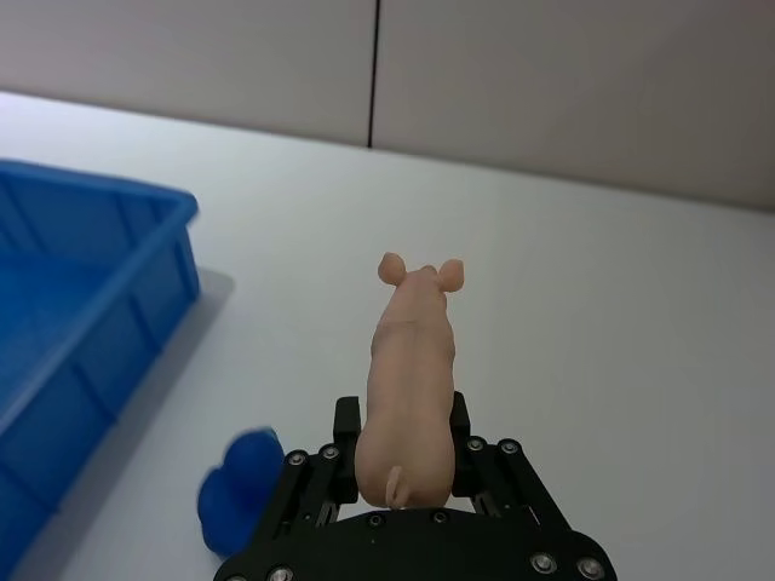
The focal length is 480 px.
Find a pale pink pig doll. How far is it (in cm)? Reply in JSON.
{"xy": [405, 453], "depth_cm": 13.7}
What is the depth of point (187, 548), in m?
0.210
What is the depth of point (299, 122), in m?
0.498
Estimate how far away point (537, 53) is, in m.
0.415
